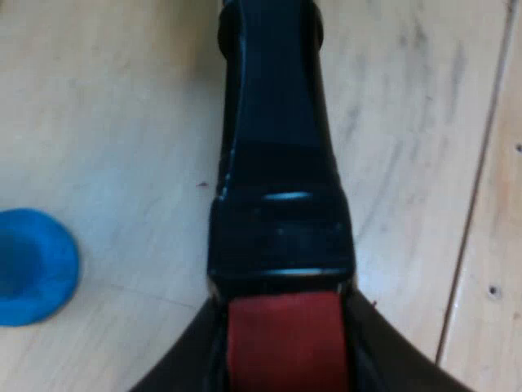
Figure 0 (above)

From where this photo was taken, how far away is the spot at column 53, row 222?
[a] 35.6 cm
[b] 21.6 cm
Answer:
[b]
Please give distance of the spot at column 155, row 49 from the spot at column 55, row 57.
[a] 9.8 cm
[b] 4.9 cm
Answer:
[b]
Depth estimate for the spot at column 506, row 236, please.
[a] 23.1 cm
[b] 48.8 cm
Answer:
[a]
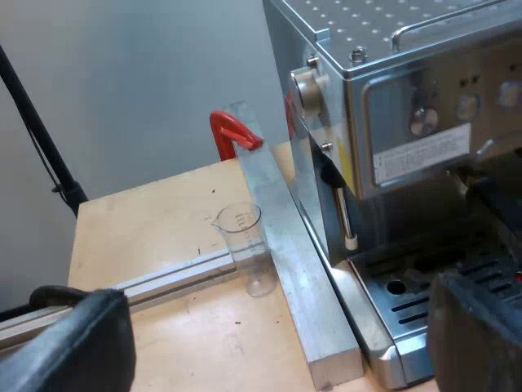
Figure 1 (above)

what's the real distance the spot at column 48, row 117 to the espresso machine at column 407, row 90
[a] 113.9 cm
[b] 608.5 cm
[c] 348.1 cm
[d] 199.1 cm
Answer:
[a]
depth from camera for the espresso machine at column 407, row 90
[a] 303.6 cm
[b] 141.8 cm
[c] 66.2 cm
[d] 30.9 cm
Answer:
[d]
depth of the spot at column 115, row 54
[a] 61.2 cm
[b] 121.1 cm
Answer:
[b]
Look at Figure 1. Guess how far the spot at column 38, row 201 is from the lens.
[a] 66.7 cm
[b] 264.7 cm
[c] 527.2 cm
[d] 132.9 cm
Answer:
[d]
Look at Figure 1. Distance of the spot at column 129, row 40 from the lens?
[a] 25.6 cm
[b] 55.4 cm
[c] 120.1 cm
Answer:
[c]
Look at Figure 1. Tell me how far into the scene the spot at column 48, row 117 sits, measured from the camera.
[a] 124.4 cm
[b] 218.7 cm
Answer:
[a]
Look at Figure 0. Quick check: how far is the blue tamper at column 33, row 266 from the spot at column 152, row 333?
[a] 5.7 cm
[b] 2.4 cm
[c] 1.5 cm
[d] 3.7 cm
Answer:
[a]
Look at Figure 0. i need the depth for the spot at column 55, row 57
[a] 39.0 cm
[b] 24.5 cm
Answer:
[b]
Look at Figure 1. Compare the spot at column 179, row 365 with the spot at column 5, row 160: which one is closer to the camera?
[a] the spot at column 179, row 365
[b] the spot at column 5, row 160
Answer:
[a]
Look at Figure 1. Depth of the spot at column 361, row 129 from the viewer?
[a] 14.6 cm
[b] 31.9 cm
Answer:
[b]
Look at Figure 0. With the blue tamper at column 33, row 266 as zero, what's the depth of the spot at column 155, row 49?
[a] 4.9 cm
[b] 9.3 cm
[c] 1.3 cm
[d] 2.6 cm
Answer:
[a]
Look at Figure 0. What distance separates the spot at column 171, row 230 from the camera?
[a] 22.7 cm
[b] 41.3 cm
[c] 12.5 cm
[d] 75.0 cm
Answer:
[a]
